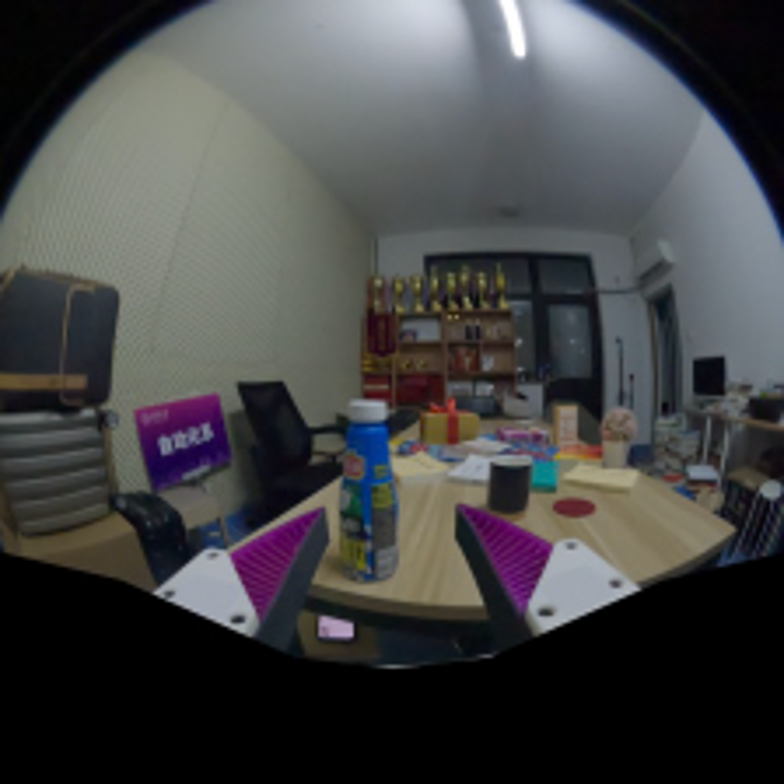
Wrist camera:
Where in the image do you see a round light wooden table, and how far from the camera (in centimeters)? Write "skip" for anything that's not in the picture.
(439, 544), 41.5 cm
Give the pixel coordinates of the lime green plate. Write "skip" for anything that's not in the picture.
skip
